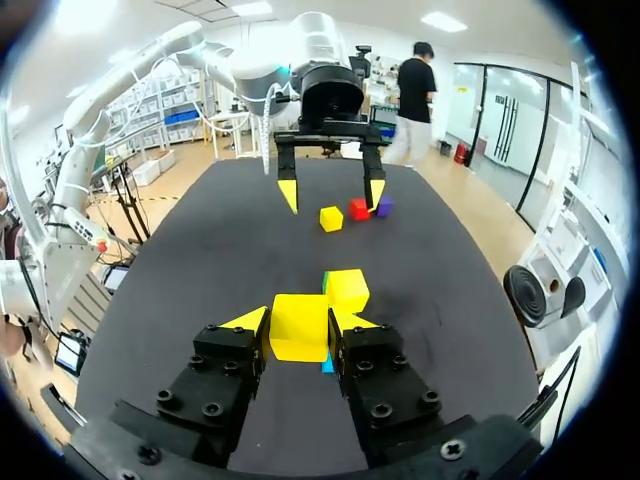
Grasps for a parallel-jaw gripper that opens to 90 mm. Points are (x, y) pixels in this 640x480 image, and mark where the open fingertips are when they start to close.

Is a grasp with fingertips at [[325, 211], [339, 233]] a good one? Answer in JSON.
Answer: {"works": true}

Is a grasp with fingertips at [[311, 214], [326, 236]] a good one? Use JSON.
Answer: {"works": false, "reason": "slips"}

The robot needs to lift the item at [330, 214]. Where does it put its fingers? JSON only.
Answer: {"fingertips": [[316, 224], [344, 219]]}

